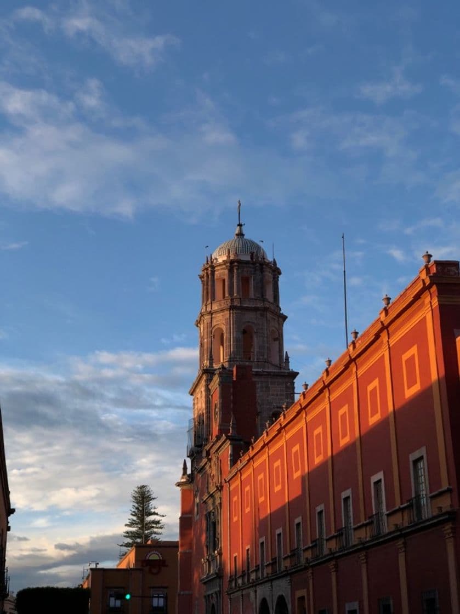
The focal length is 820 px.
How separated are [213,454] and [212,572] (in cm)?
839

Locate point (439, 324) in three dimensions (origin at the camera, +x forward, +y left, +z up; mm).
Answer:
(24109, -6147, -522)

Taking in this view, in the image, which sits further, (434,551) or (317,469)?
(317,469)

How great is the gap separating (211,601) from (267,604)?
52.2 ft

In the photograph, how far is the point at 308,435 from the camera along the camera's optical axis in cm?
3816

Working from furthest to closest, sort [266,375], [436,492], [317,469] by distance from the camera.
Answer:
[266,375], [317,469], [436,492]

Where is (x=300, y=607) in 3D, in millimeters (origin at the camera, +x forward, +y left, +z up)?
(38000, -3263, -13875)

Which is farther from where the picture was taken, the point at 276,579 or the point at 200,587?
the point at 200,587

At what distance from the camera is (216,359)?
7069 centimetres

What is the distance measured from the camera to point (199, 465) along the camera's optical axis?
2648 inches

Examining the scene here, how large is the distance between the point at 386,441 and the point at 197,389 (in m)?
44.3

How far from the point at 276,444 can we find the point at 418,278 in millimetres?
20994

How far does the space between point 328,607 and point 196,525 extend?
1391 inches

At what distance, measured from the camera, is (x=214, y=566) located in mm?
58531

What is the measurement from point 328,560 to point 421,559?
32.3 feet

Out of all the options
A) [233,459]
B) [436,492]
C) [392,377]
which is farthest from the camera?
[233,459]

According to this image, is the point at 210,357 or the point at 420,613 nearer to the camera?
the point at 420,613

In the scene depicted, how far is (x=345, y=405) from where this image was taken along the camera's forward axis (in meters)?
32.9

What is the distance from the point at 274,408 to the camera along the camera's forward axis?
67125mm

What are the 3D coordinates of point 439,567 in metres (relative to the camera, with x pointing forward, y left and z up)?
(23.00, -5.86, -7.28)

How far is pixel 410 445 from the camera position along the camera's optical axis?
25.8m

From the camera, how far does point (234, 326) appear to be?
7025cm

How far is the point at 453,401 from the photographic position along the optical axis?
23.3 metres
